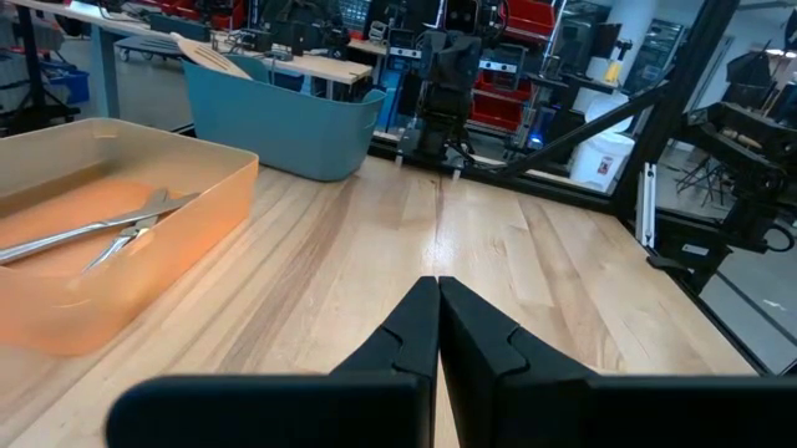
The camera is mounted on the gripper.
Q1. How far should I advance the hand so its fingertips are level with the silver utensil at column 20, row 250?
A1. Roughly 7.4 in.

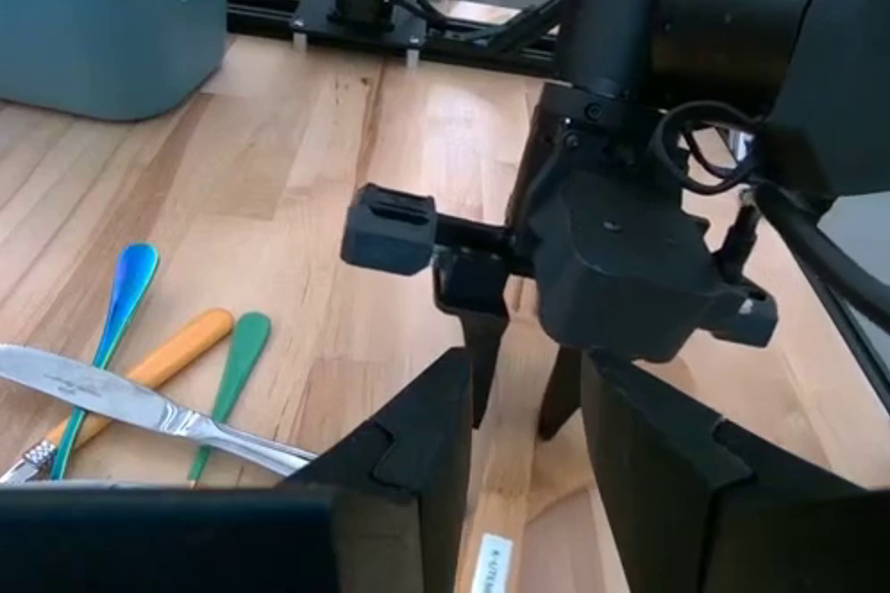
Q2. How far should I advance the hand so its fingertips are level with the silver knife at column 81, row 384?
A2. Roughly 4.9 in.

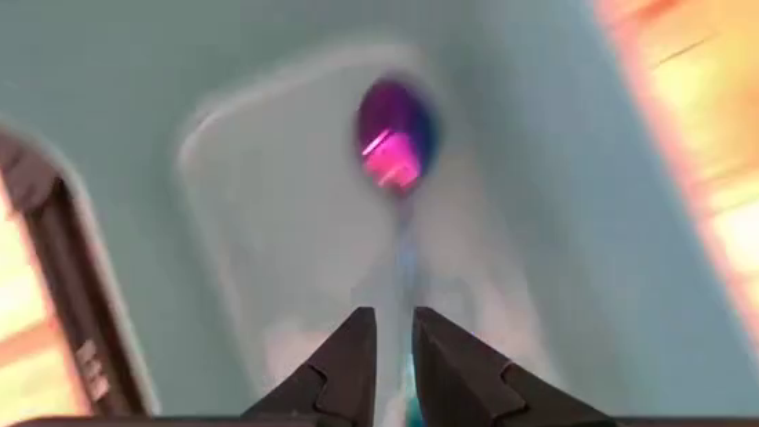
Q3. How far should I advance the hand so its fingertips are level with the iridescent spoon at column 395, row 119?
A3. Roughly 5.5 in.

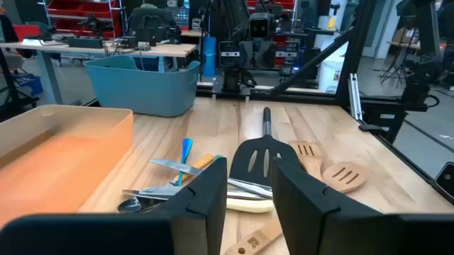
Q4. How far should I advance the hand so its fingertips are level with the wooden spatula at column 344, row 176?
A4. Roughly 10.1 in.

